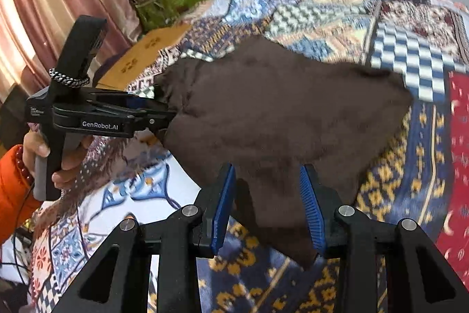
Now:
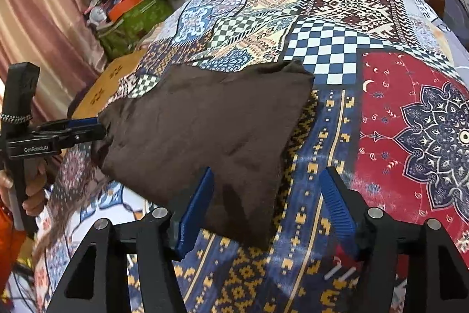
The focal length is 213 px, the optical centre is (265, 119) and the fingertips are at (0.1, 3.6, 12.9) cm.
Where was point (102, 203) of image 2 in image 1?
[136, 193]
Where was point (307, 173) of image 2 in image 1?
[410, 190]
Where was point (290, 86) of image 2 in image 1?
[395, 95]
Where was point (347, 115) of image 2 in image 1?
[439, 134]
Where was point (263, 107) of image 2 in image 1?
[365, 110]
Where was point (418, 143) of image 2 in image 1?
out of view
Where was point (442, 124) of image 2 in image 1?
out of view
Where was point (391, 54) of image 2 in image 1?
out of view
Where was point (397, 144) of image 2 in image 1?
out of view
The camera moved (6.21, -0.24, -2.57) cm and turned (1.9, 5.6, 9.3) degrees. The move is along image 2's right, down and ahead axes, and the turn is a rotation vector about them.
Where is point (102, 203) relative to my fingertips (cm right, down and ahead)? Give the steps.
Match in image 1: (136, 193)
Lens distortion: too large to triangulate
Depth by eye ≈ 17.2 cm
Right of the camera ≈ -18.3 cm
Down from the camera ≈ 9.4 cm
Offset = (right, down, depth) - fingertips = (-18.3, 9.4, 17.2) - (0.1, 3.6, 12.9) = (-18.4, 5.8, 4.3) cm
Between the fingers? no
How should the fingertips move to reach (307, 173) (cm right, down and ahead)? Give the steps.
Match in image 1: (410, 190)
Lens distortion: too large to triangulate
Depth by eye ≈ 14.5 cm
Right of the camera ≈ 3.0 cm
Down from the camera ≈ 3.9 cm
Offset = (right, down, depth) - fingertips = (3.0, 3.9, 14.5) - (0.1, 3.6, 12.9) = (2.9, 0.3, 1.6) cm
Between the fingers? maybe
